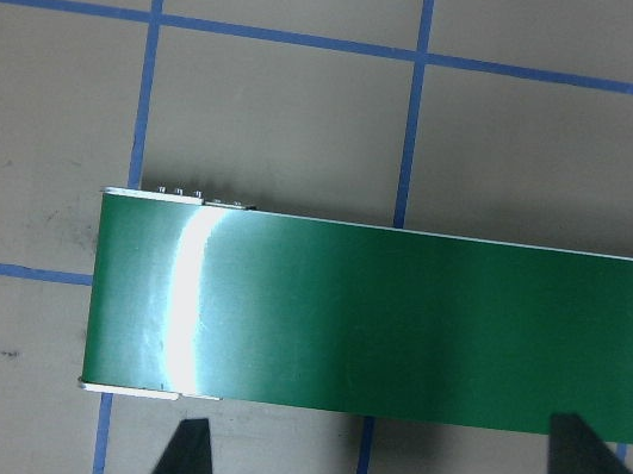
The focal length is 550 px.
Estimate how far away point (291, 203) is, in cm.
50.6
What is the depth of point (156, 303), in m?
0.434
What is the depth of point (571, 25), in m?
0.509
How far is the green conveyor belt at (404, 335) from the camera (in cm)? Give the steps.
True size ≈ 14.7 cm
Edge pixels: (395, 416), (416, 233)
Apparent size = √((416 - 395)² + (416 - 233)²) = 184 px
Depth = focal length × true size / apparent size = 550 × 14.7 / 184 = 43.9 cm
